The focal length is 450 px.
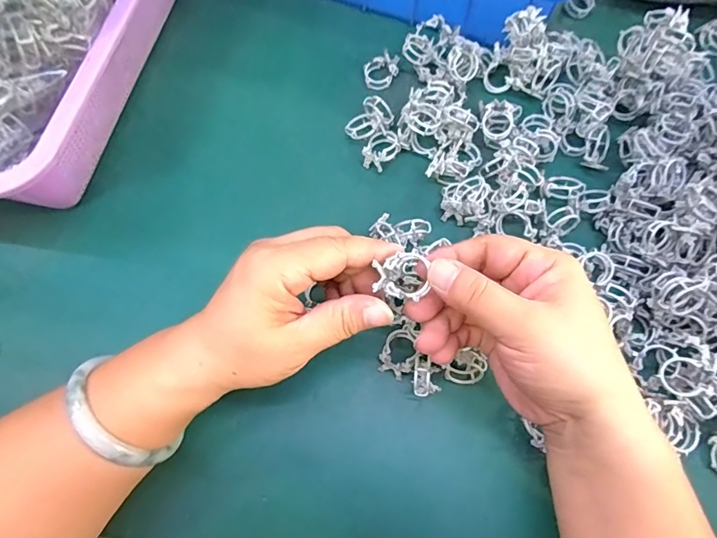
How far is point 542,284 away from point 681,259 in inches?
5.67

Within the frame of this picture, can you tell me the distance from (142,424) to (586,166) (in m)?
0.358

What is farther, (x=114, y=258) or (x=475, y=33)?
(x=475, y=33)

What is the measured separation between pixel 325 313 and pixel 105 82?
0.235 metres

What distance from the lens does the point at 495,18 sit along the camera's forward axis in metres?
0.375

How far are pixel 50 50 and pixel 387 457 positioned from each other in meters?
0.334

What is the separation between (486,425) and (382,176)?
0.199 meters

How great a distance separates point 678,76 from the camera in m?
0.332

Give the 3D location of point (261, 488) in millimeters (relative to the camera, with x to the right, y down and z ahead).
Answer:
(-59, 134, 276)

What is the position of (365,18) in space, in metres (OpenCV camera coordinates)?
(0.007, -0.232, 0.417)

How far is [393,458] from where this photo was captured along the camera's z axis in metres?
0.283

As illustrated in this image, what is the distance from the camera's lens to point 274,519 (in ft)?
0.886

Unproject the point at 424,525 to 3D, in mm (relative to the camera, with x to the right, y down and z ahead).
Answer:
(40, 155, 270)

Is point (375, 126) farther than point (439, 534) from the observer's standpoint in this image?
Yes

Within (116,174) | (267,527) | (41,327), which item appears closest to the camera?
(267,527)

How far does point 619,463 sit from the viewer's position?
0.199 meters

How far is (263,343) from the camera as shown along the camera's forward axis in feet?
0.723

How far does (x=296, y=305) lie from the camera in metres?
0.233

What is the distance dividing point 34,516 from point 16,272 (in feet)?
0.588

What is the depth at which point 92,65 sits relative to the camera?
11.50 inches

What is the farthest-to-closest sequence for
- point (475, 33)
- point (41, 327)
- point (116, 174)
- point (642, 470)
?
1. point (475, 33)
2. point (116, 174)
3. point (41, 327)
4. point (642, 470)

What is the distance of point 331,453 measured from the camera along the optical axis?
28.3 centimetres

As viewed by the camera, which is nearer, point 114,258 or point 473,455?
point 473,455
